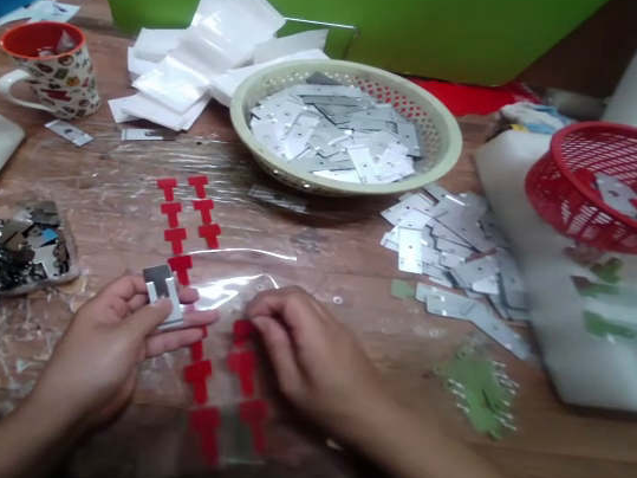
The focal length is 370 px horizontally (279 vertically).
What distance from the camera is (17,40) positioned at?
25.9cm

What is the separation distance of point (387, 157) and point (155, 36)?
0.353 metres

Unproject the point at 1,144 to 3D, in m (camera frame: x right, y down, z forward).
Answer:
(-0.329, -0.124, 0.311)

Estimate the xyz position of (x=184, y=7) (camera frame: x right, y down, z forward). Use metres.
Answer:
(-0.164, -0.394, 0.392)

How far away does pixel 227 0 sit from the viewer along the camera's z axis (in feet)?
1.259

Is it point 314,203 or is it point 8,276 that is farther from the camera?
point 314,203

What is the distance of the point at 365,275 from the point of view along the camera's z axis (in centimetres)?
39.9

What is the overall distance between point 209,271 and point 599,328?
309 mm

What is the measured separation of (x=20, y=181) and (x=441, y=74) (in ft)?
1.938

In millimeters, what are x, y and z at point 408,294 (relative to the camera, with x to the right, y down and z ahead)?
(78, 65, 405)

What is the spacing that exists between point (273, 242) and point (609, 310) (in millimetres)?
272

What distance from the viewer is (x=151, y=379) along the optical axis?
0.999 feet

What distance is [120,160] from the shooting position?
0.367 metres

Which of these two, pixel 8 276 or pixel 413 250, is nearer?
pixel 8 276

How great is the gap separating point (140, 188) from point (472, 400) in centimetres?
37.9

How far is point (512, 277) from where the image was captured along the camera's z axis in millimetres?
434

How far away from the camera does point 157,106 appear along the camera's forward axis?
0.379 meters

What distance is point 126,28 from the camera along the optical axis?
418mm

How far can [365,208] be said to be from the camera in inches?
16.93

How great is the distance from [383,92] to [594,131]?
198 mm
